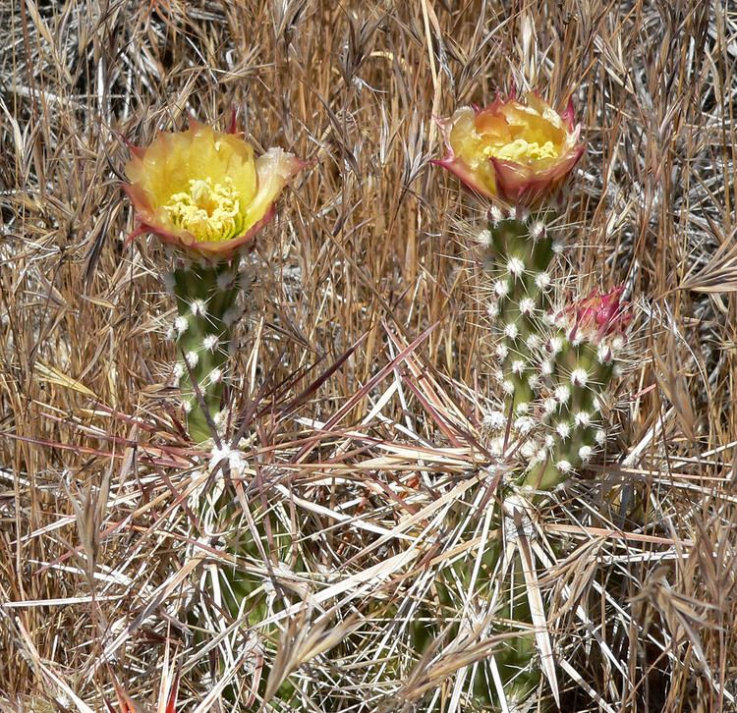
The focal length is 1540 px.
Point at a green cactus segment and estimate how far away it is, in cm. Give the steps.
Pixel: (518, 296)
Opposite edges: (518, 209), (518, 413)
Size in the image = 413 - 209 = 204 px
Actual size ≈ 5.6 cm
Distance = focal length * actual size / size in the image = 1540 * 5.6 / 204 = 42.3 cm
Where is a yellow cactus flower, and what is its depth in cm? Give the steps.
Pixel: (205, 189)
Opposite edges: (125, 191), (304, 165)
Size in the image = sqrt((304 - 125)^2 + (191 - 165)^2) = 181 px
Actual size ≈ 4.9 cm
Distance = focal length * actual size / size in the image = 1540 * 4.9 / 181 = 41.7 cm
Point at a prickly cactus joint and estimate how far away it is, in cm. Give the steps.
Pixel: (205, 339)
Opposite edges: (198, 441), (209, 264)
Size in the image = sqrt((209 - 198)^2 + (441 - 264)^2) = 177 px
Actual size ≈ 4.8 cm
Distance = focal length * actual size / size in the image = 1540 * 4.8 / 177 = 41.8 cm
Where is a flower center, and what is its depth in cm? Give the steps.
Pixel: (207, 210)
Opposite edges: (167, 203), (242, 217)
Size in the image = sqrt((242 - 167)^2 + (217 - 203)^2) = 76 px
Actual size ≈ 2.1 cm
Distance = focal length * actual size / size in the image = 1540 * 2.1 / 76 = 42.6 cm
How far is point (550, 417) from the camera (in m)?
0.422
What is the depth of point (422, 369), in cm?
47.3
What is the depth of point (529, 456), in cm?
43.6
